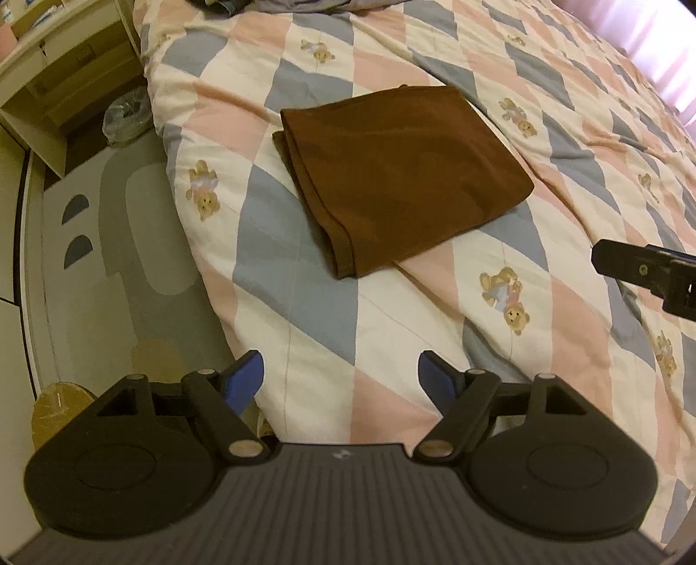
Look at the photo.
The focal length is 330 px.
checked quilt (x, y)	(x=304, y=295)
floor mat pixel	(x=112, y=244)
